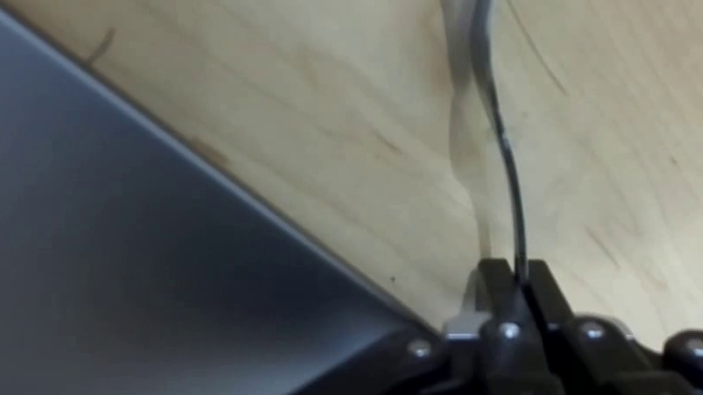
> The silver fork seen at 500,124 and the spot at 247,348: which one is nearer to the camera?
the spot at 247,348
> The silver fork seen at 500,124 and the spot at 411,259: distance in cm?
4.1 centimetres
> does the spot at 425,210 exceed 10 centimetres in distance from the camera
yep
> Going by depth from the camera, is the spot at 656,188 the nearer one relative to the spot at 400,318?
nope
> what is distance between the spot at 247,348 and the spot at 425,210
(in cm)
5.5 centimetres
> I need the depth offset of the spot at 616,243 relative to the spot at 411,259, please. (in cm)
2.5 centimetres
